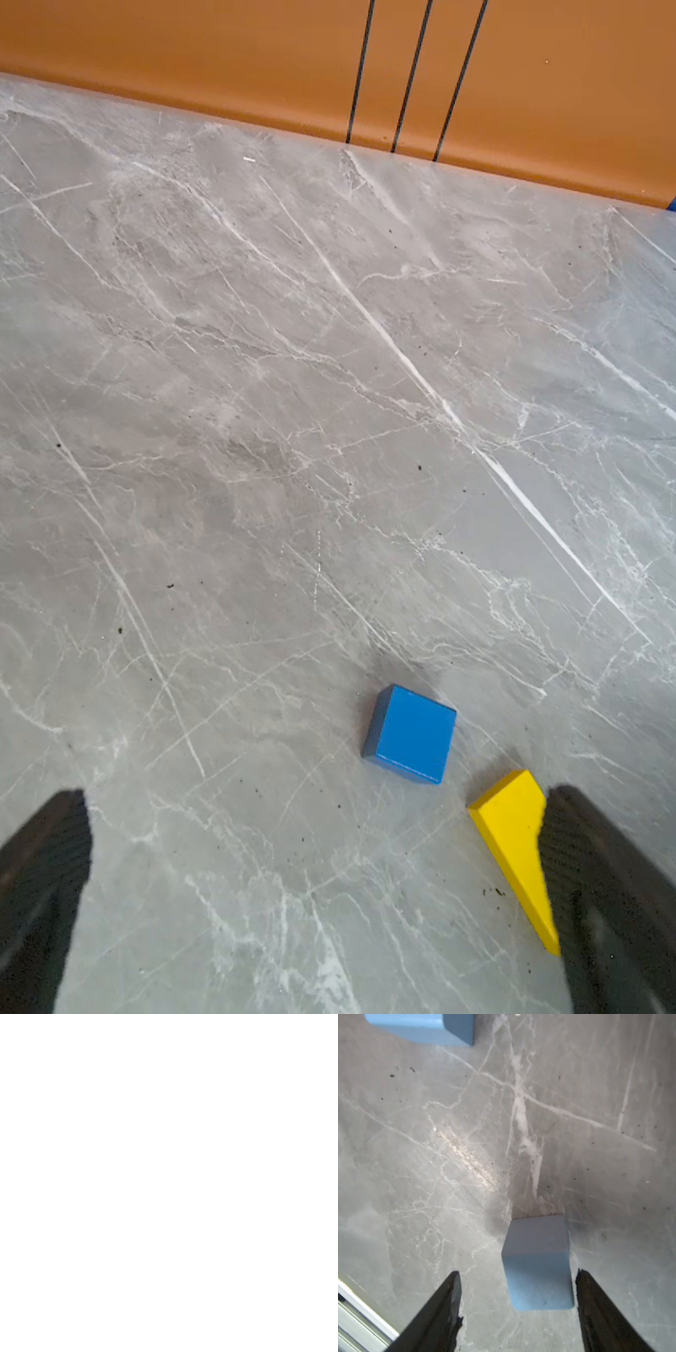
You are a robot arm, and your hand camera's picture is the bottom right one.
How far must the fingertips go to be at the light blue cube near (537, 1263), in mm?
14 millimeters
